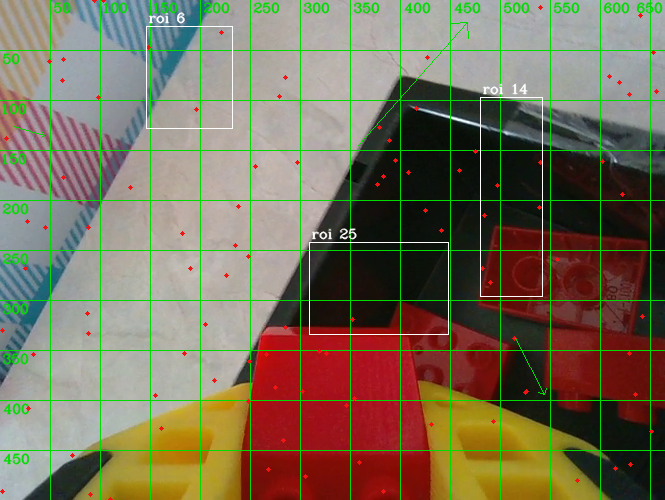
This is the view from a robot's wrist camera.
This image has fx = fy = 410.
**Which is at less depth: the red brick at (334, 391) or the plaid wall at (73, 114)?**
The red brick.

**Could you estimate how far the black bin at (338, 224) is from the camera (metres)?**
0.134 metres.

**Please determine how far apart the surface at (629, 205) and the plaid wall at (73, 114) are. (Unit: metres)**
0.472 metres.

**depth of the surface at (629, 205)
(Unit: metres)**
0.110 metres.

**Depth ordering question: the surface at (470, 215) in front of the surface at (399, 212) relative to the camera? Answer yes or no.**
No.

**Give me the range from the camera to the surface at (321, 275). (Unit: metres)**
0.136 metres.

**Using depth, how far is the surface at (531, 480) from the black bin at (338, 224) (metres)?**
0.091 metres.

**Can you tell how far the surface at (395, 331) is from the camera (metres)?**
0.086 metres.

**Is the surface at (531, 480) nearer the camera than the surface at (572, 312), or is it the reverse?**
The surface at (531, 480).

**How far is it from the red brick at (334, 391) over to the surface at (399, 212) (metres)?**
0.089 metres.

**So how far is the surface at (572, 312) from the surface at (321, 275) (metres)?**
0.086 metres.

